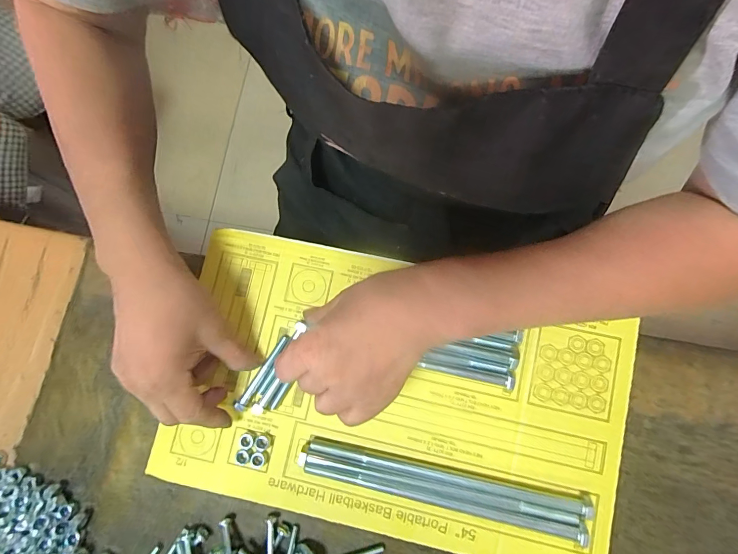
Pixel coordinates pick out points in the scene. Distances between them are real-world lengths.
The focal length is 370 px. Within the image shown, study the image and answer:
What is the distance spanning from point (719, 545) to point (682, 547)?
2.5 cm

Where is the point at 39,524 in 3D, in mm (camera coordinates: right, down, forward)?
(-252, 189, 282)

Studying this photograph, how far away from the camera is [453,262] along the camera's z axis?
0.235 meters

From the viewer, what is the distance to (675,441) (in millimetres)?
286

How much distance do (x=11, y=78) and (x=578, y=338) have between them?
40.46 inches

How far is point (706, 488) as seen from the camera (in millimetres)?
277

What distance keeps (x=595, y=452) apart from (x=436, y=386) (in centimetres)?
13.1

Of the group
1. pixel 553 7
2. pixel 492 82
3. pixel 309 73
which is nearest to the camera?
pixel 553 7

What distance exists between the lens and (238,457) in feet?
0.974

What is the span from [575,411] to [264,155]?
41.01 inches

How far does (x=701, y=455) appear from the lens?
281 millimetres

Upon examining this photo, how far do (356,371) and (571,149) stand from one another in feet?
0.558

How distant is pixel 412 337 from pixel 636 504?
228 mm

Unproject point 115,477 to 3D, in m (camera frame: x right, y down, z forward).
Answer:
(-0.205, 0.162, 0.300)

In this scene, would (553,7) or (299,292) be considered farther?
(299,292)

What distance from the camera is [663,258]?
0.657 feet

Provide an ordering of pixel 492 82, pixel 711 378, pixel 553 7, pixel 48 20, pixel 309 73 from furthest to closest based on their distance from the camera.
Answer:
pixel 711 378, pixel 48 20, pixel 309 73, pixel 492 82, pixel 553 7

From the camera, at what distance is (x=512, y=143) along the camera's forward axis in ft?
0.592

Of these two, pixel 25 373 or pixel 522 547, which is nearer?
pixel 522 547

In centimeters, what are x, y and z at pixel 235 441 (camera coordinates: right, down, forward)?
(-11.0, 13.6, 30.5)

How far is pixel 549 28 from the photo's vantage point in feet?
0.468

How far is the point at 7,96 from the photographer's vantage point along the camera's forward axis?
2.280ft
